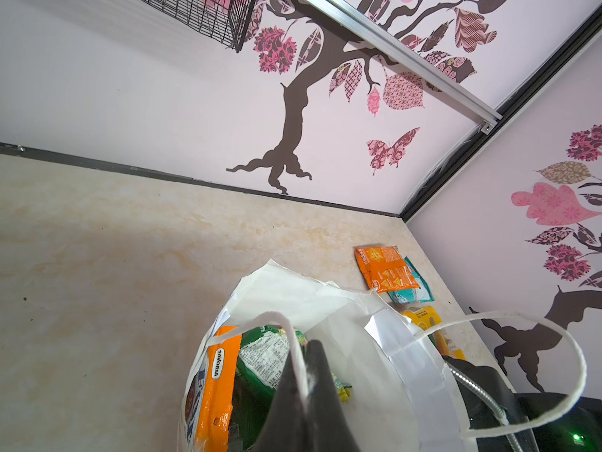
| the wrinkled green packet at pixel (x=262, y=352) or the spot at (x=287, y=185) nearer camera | The wrinkled green packet at pixel (x=262, y=352). |
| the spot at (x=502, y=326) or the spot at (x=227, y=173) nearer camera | The spot at (x=227, y=173). |
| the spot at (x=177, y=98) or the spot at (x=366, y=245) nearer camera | The spot at (x=177, y=98). |
